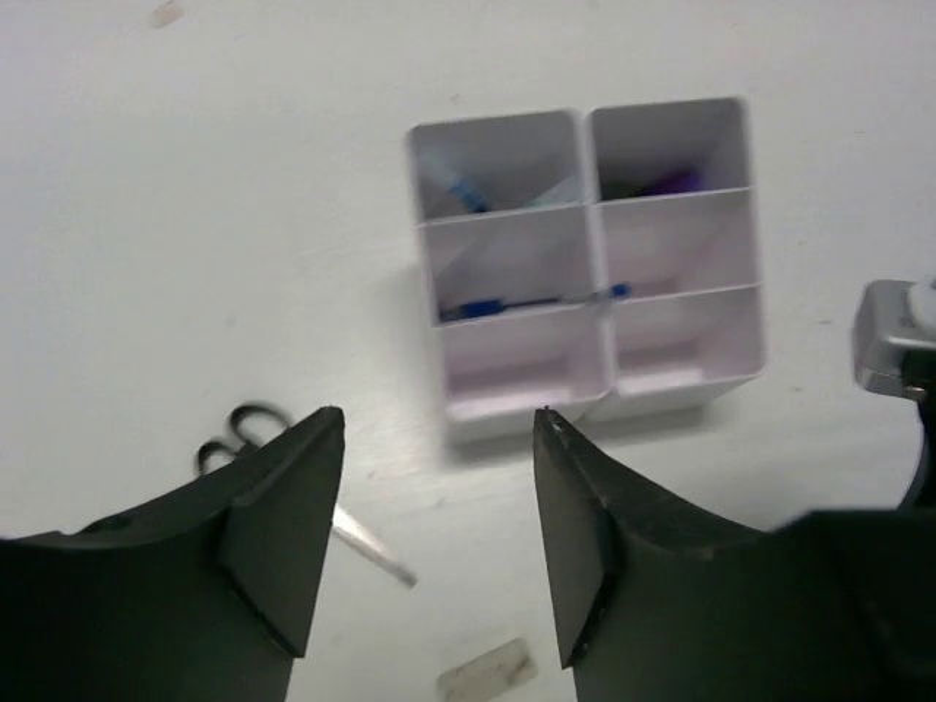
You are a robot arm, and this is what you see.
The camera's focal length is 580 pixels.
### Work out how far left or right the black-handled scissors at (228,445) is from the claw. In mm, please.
143 to the left

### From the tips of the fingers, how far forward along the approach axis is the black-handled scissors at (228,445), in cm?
10.7

